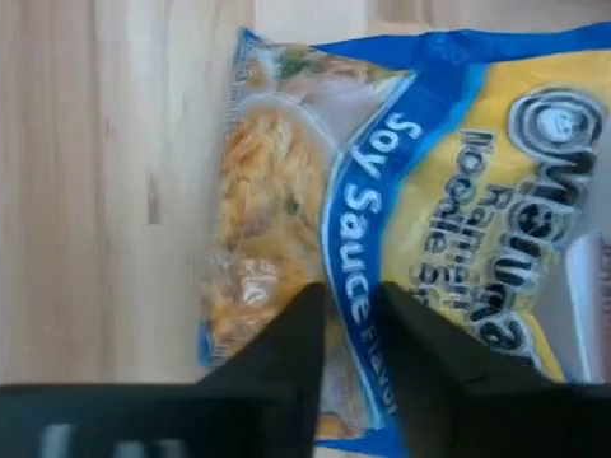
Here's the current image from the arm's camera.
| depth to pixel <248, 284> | 9 centimeters |
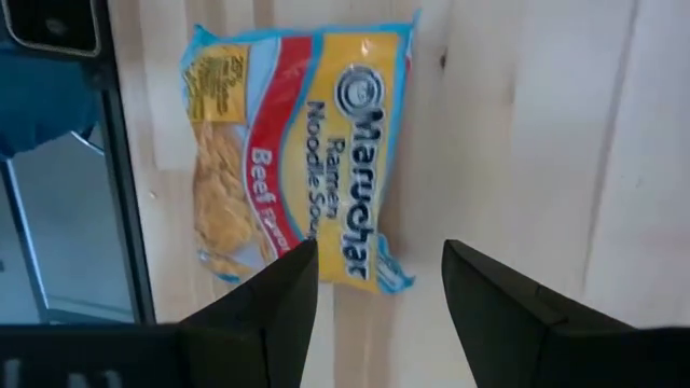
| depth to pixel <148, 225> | 24 centimeters |
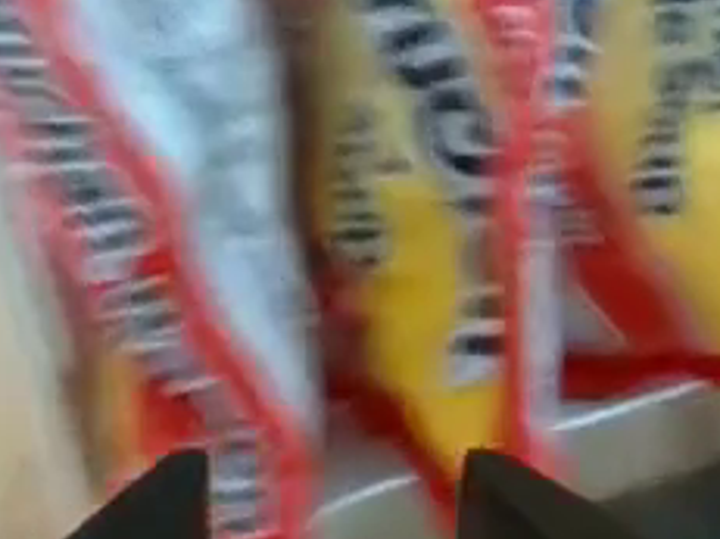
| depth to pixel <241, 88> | 14 centimeters |
